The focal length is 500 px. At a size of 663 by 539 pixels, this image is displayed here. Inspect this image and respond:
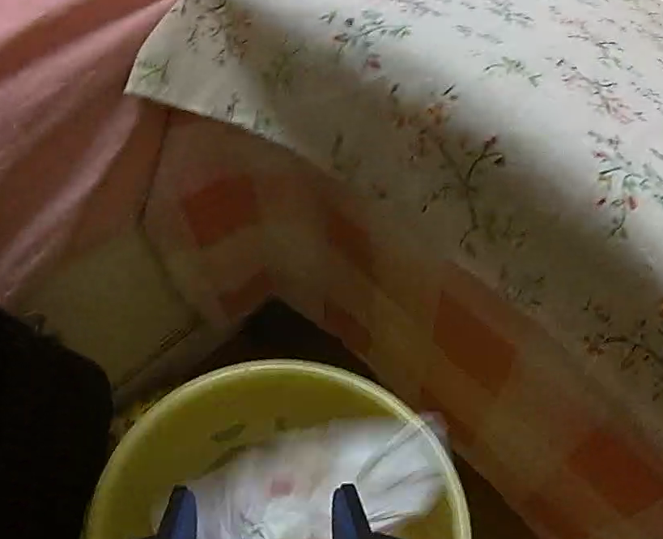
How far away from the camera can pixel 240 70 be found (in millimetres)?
233

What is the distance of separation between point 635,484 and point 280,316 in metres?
0.342

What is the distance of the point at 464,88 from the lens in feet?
0.567

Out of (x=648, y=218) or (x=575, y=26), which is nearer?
(x=648, y=218)

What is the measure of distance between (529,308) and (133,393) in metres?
0.398

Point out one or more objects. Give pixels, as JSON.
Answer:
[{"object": "white knotted plastic bag", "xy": [264, 526]}]

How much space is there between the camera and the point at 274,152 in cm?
27.7

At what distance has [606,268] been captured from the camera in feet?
0.486

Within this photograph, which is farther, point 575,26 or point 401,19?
point 575,26

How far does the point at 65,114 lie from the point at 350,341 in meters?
0.242

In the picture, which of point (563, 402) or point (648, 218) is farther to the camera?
point (563, 402)

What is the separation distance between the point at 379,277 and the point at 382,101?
11.7cm

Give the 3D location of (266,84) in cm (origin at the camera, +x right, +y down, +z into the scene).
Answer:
(-2.8, -8.9, 22.5)

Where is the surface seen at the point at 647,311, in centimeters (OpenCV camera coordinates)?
(10.5, 0.8, 14.1)

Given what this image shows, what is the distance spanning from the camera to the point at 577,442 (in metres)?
0.210

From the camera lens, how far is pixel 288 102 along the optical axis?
22.0 centimetres

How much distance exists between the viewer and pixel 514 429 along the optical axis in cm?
24.8

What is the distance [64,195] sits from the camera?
0.246 metres
